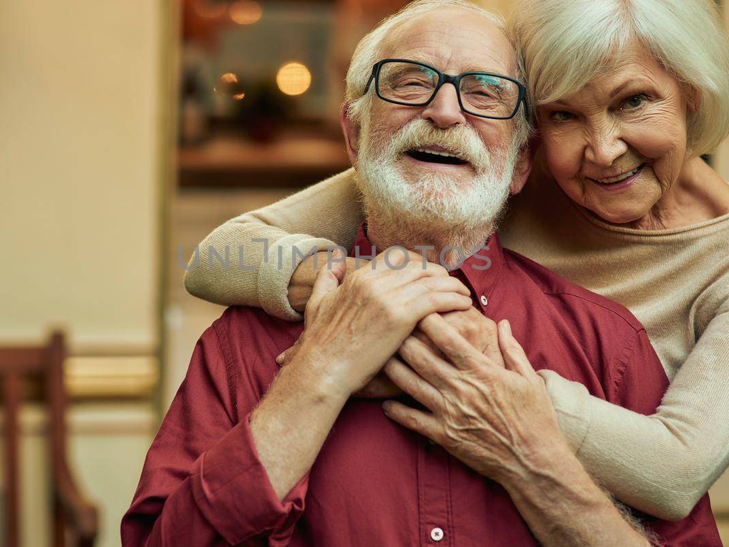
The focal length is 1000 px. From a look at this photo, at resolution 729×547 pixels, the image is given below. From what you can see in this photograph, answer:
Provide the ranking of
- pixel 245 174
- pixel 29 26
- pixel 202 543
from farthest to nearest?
pixel 245 174 > pixel 29 26 > pixel 202 543

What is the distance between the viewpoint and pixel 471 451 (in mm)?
1291

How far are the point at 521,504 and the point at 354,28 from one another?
16.0 feet

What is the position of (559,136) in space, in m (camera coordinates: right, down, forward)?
(0.29, -0.20, 1.47)

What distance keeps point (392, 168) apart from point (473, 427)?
0.39 meters

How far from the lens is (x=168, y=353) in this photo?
340cm

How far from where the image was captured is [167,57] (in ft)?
10.7

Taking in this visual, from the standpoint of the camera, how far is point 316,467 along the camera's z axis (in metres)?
1.35

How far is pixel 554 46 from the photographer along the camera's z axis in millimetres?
1386

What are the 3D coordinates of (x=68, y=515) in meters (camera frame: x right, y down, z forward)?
(-0.85, 0.69, 2.86)

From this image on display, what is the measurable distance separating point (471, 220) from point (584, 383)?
0.28 metres

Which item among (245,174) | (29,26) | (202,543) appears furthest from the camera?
(245,174)

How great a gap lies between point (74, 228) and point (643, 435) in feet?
7.84

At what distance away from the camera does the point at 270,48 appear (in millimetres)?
5793

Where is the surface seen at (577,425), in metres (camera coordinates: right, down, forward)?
(0.27, 0.20, 1.31)

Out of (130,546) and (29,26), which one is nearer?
(130,546)

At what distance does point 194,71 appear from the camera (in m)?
5.73

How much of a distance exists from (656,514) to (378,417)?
386 mm

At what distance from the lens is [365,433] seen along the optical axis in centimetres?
136

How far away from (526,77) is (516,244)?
301 millimetres

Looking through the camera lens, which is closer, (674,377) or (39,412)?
(674,377)

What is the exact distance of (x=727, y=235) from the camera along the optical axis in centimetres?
151

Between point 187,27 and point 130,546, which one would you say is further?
point 187,27
